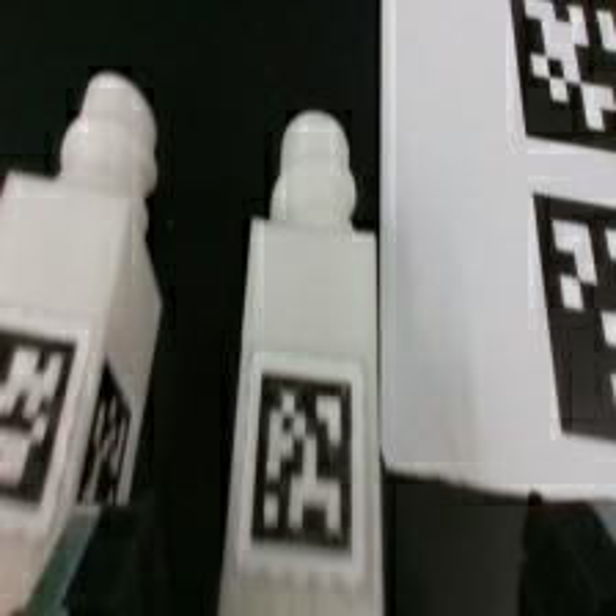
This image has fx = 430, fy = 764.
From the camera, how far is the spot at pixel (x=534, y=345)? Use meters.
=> 0.133 m
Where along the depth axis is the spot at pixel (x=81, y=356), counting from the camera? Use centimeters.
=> 9.4 cm
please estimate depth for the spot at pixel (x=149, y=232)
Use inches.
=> 5.4 in
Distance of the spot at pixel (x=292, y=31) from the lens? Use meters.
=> 0.166 m
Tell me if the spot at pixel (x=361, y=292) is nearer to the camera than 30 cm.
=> yes
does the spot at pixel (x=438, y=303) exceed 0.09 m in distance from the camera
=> yes
